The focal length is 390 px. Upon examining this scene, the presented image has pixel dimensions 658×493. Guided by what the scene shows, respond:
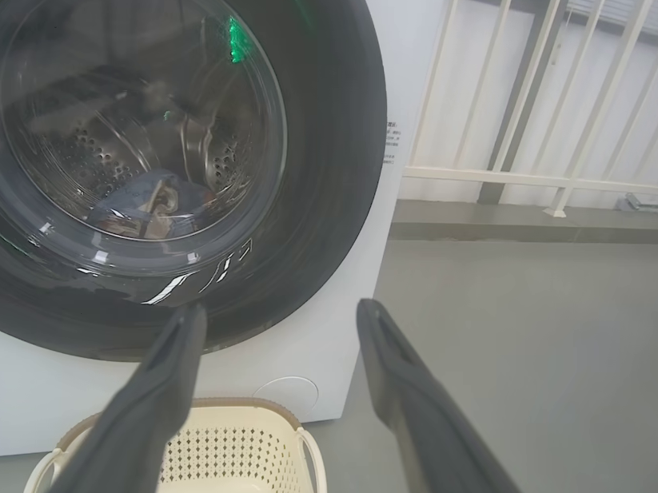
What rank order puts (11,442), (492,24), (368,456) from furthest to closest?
(492,24) > (368,456) > (11,442)

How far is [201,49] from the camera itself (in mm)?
396

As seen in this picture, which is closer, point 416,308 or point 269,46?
point 269,46

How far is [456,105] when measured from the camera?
1.55 metres

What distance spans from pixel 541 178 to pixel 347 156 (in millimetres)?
1624

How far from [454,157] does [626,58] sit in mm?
784

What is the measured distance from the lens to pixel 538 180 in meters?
1.75

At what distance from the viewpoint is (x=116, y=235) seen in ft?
1.61

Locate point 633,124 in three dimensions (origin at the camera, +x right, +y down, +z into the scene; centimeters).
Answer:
(131.9, -52.9, 180.4)

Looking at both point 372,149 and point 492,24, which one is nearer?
point 372,149

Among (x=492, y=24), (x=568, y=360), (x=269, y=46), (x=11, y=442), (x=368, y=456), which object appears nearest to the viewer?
(x=269, y=46)

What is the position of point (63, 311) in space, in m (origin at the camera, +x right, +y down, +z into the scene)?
(-0.283, 0.069, 0.387)

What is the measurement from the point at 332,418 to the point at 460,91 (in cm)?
132.7

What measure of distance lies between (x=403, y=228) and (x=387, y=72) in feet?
3.56

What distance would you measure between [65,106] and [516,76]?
166.6 centimetres

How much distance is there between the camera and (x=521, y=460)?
666mm

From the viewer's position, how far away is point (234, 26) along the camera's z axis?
14.64 inches

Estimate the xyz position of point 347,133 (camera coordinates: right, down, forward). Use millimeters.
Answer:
(18, -108, 389)

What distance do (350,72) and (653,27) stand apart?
1.96 meters

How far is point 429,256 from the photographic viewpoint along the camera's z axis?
4.547 ft

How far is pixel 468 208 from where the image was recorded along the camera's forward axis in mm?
1756

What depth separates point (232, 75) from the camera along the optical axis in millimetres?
411

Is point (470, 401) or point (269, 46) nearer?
point (269, 46)
